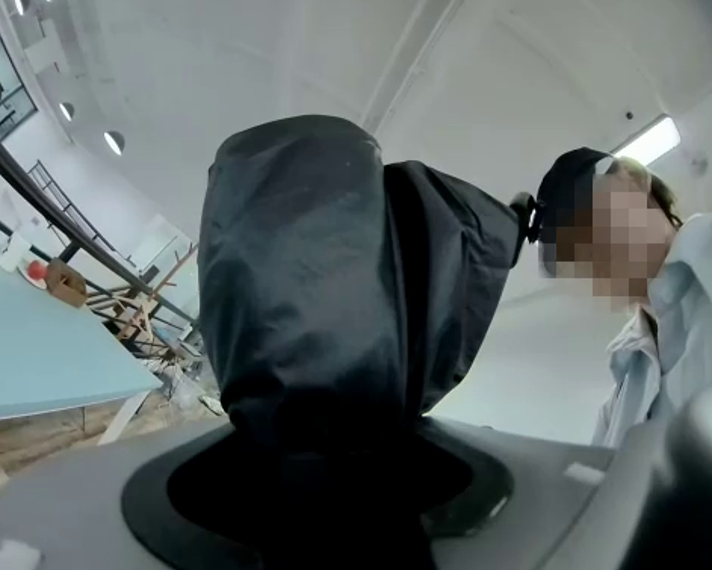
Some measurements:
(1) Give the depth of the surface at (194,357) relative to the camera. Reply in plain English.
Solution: It's about 1.97 m away.
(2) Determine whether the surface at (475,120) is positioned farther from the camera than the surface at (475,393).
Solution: No
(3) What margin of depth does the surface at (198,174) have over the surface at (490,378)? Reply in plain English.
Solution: 1.66 m behind.
